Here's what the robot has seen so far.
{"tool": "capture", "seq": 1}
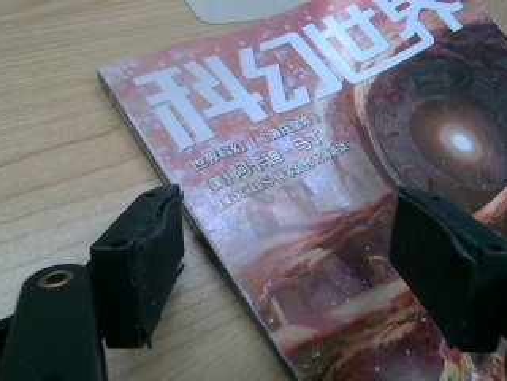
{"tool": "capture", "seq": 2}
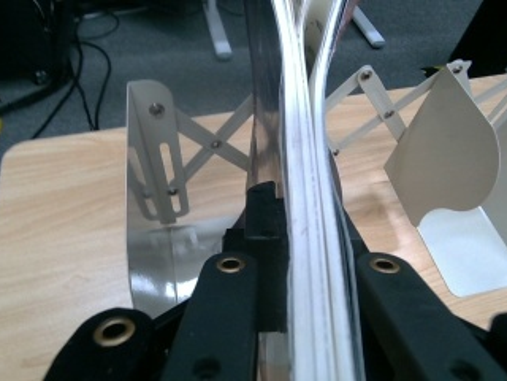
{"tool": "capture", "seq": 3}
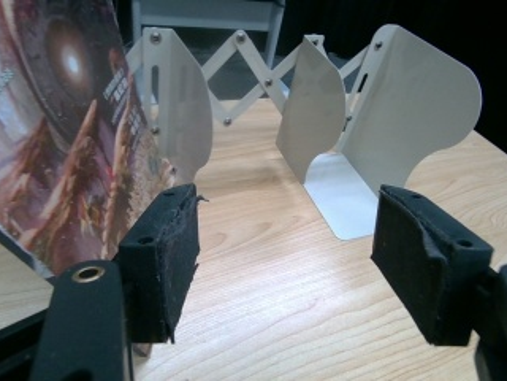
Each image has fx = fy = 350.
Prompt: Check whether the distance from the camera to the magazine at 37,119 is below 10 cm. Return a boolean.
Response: False

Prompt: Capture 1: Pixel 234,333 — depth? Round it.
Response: 10 cm

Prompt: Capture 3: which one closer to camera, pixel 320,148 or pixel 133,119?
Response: Pixel 133,119

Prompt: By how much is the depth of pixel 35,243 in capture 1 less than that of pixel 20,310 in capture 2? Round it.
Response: 18 cm

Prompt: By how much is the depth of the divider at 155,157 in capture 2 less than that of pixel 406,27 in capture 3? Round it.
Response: 117 cm

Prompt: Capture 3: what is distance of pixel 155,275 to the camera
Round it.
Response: 7 cm

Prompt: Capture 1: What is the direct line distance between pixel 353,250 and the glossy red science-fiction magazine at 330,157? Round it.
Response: 5 cm

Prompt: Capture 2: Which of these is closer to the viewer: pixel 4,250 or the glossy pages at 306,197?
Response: The glossy pages at 306,197

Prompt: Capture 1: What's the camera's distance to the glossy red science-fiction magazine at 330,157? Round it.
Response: 13 cm

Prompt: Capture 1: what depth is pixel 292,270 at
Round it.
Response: 10 cm

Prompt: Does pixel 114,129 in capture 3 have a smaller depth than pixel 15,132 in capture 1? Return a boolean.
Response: False

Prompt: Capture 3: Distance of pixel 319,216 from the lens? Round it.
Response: 38 cm

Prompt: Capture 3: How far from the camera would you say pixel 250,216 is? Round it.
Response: 36 cm

